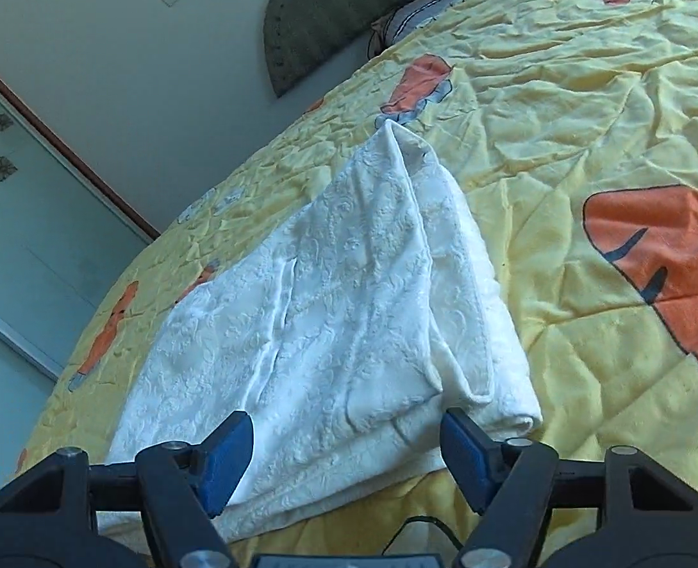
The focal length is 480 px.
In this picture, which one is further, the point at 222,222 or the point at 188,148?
the point at 188,148

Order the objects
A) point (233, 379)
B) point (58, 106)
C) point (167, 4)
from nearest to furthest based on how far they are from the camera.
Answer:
point (233, 379)
point (167, 4)
point (58, 106)

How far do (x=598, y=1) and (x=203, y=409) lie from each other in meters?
0.507

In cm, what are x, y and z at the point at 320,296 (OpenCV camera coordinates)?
(-1.5, 0.6, 25.2)

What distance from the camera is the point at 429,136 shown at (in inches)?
15.59

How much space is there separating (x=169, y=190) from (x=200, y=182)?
0.130 metres

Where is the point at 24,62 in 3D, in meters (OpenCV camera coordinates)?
(-1.220, -0.857, 1.364)

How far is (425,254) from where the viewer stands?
0.672 feet

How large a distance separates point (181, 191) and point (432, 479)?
1760 mm

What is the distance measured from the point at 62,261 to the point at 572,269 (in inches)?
60.26

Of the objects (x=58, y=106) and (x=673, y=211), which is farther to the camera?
(x=58, y=106)

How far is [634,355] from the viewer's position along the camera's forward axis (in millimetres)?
147

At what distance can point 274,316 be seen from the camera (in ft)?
0.898

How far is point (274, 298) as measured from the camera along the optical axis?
284 millimetres

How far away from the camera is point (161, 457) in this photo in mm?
85

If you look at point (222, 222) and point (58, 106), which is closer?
point (222, 222)

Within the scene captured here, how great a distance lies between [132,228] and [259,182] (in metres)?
1.268

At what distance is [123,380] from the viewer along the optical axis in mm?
501

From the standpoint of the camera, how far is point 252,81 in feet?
4.935

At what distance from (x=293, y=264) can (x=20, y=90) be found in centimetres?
182.8

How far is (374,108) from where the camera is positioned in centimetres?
57.2

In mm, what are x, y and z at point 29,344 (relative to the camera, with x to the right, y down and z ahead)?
(-863, 153, 1079)

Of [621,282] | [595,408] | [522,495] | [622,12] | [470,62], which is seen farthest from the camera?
[470,62]
